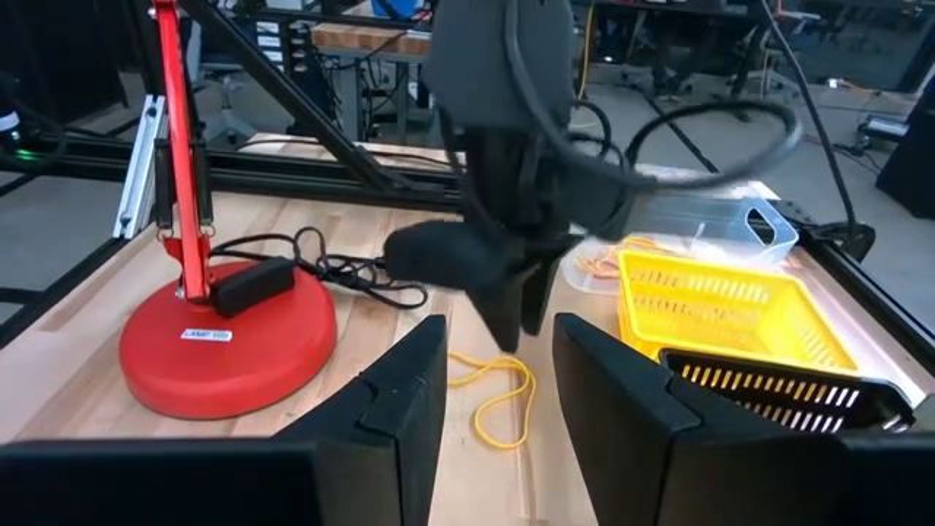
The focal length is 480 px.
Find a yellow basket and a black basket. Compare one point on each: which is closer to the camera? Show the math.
Yellow basket: pixel (703, 307), depth ≈ 41.3 cm
Black basket: pixel (813, 401), depth ≈ 31.8 cm
Comparison: 31.8 < 41.3
Closer to the camera: black basket
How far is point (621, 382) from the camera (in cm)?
7.3
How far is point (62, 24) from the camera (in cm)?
260.1
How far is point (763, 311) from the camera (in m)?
0.404
